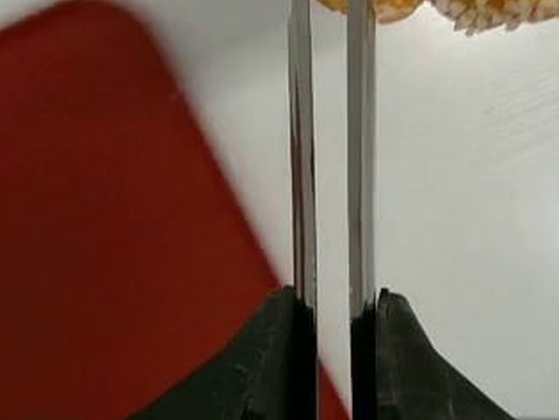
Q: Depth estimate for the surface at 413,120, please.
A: About 15.1 inches
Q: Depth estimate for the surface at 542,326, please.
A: About 16.2 inches
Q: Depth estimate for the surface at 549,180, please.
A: About 15.3 inches
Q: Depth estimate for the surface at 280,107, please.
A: About 15.1 inches
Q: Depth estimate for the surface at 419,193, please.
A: About 15.5 inches
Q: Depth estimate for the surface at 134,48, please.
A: About 14.8 inches
